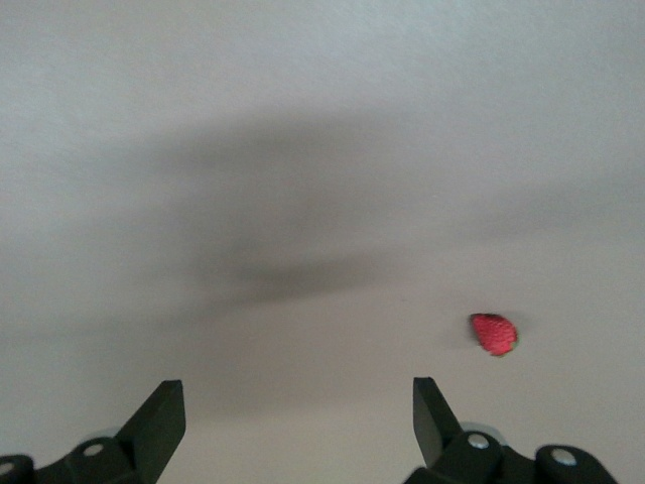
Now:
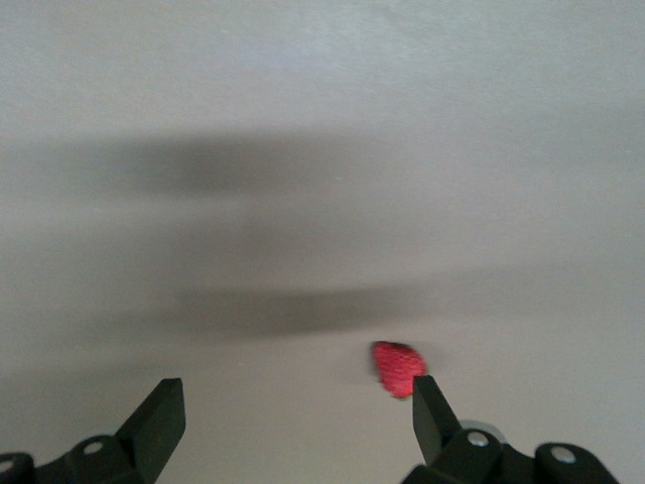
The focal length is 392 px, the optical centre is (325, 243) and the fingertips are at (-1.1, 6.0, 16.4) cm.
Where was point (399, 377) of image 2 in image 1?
[496, 339]
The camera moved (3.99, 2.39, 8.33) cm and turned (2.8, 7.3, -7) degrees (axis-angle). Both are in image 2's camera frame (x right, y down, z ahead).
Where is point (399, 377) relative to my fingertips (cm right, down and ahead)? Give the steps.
In image 1: (496, 339)
Lens distortion: small
Without the rotation = (496, 339) rotated by (-2.8, -7.3, 7) degrees = (428, 372)
Parallax in x = 428 - 399 = 29 px
Pixels from centre = 428 - 325 = 103 px
Depth = (focal length * move right - pixels from centre * move ahead) / parallax = (392 * 3.99 - 103 * 8.33) / 29 = (1564.08 - 857.99) / 29 = 706.09 / 29 = 24.3 cm
Right of the camera = (x - centre x) * depth / focal length = (399 - 325) * 24.3 / 392 = 4.6 cm
Down from the camera = (y - centre y) * depth / focal length = (377 - 243) * 24.3 / 392 = 8.3 cm
From the fingertips = (right, down, depth) - fingertips = (4.6, 8.3, 24.3) - (-1.1, 6.0, 16.4) = (5.7, 2.3, 7.9) cm
Would the fingertips close on that exact spot? no
